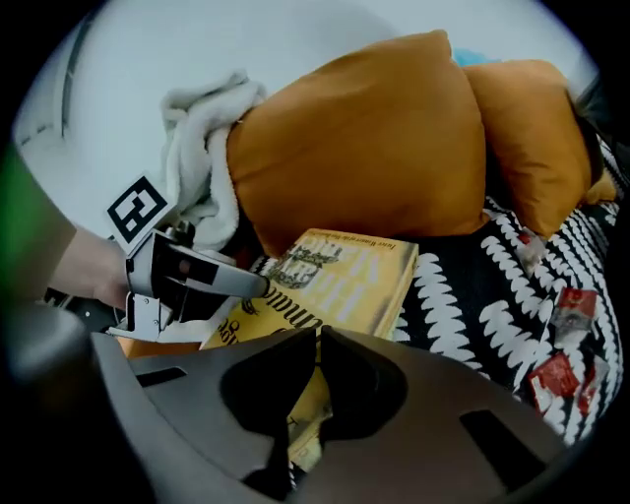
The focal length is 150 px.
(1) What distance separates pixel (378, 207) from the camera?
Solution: 18.9 centimetres
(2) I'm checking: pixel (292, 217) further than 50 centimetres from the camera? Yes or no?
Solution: no
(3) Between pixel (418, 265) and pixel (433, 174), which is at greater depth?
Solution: pixel (418, 265)
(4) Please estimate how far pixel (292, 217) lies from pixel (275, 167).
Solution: 8.5 centimetres
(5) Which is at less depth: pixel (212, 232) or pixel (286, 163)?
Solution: pixel (286, 163)
